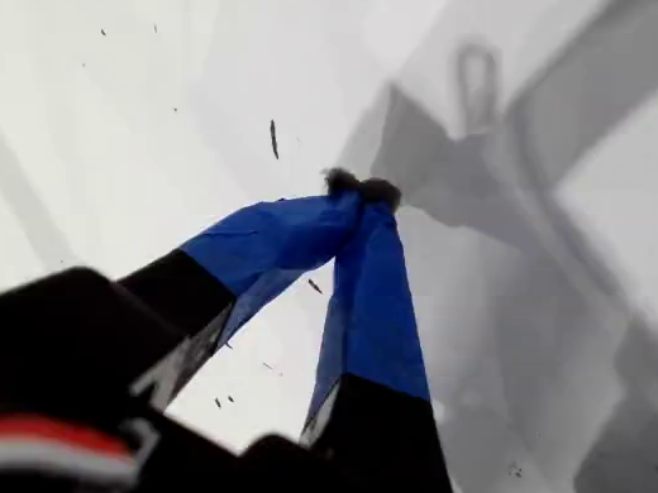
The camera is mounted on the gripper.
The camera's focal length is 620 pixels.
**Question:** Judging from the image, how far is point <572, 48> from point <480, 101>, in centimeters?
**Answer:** about 2.4 centimeters

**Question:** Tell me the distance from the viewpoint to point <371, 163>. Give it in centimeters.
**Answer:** about 17.4 centimeters

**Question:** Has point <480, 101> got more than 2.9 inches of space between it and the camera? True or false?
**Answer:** true

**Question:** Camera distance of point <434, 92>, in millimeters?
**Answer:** about 154 millimeters

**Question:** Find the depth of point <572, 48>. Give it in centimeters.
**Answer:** about 13.0 centimeters

